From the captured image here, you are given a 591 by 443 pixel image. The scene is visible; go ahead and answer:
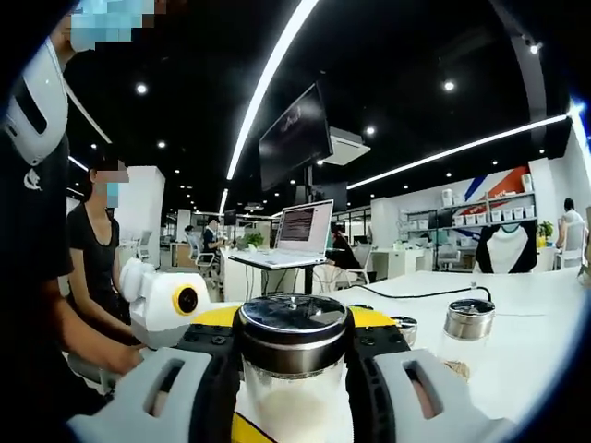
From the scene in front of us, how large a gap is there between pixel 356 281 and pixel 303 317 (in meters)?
2.45

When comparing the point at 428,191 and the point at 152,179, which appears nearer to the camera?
the point at 152,179

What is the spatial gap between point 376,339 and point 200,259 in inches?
150.23

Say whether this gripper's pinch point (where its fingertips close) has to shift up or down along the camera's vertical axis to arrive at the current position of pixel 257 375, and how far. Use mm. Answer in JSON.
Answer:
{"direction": "down", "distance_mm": 28}

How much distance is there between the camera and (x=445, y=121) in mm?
2297

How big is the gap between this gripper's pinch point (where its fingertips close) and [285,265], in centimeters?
51.1

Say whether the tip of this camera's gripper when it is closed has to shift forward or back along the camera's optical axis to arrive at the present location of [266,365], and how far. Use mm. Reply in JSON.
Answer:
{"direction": "back", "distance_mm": 54}

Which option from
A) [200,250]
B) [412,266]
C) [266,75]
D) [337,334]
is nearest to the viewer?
[337,334]

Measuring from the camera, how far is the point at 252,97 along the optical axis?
1.89 metres

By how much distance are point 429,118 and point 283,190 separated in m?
4.30

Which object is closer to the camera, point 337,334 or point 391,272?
point 337,334

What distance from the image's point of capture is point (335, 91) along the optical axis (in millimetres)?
2306

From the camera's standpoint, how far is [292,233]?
0.92 meters

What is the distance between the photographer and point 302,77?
6.798 ft

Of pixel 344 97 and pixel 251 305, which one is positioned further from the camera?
pixel 344 97

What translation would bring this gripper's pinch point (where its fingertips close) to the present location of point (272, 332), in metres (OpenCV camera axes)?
(-0.020, -0.008, -0.055)

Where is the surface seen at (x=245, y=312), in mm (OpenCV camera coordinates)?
(-24, 44, 86)

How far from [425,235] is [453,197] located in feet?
4.44

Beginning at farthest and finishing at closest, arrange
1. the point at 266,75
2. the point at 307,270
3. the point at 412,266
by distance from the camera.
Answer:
the point at 412,266, the point at 266,75, the point at 307,270

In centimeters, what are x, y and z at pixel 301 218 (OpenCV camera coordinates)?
(3.6, -1.3, 90.5)

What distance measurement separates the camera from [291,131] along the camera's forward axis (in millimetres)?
826

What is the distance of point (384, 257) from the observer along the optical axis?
11.637ft

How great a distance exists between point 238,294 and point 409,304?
189.7 cm

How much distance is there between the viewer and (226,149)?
3.96m

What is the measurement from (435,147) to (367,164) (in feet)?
5.92

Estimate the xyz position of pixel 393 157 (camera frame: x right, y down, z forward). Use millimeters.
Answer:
(2325, -1481, 3934)

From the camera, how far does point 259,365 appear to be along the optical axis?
7.6cm
